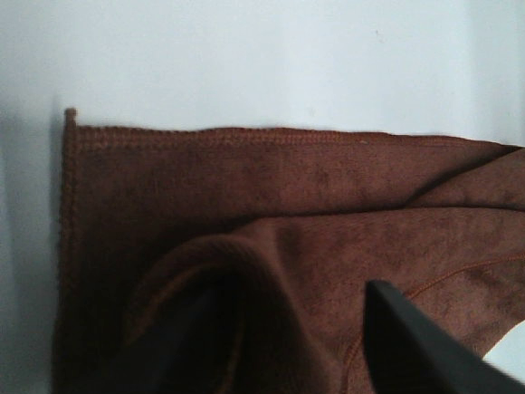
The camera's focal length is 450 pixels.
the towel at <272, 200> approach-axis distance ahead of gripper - 0.048 m
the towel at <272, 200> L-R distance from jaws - left by 0.005 m
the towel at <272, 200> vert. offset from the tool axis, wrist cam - up by 0.015 m
